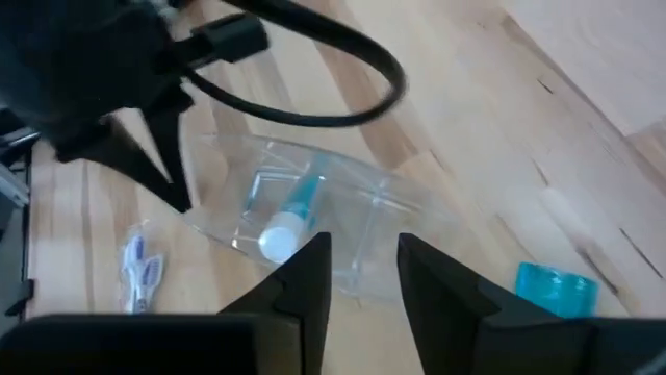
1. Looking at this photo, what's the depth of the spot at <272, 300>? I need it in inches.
That's 2.5 in.
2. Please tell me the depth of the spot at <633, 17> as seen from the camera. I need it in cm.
Depth: 19.9 cm.
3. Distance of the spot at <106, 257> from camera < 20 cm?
No
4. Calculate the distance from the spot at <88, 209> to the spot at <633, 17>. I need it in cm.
About 55.1 cm apart.
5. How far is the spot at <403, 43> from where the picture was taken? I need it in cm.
Close to 26.9 cm.
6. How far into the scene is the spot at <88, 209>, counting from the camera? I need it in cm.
Its depth is about 42.4 cm.
